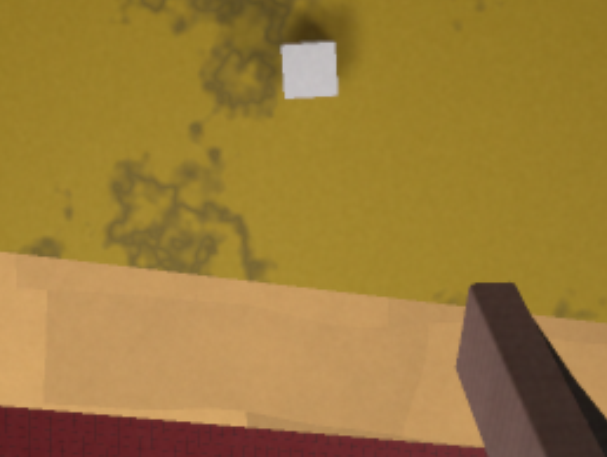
Query: Checking: how far is the block located at [309, 69] from my camera right now (centimetres)?
Result: 35.3 centimeters.
Query: Is the point at [187, 50] less than 70 centimeters away from where the picture was taken? (Y/N)
Result: Y.
Query: Please report the distance between the lens and the point at [405, 253]. [centimetres]
Result: 40.0 centimeters.
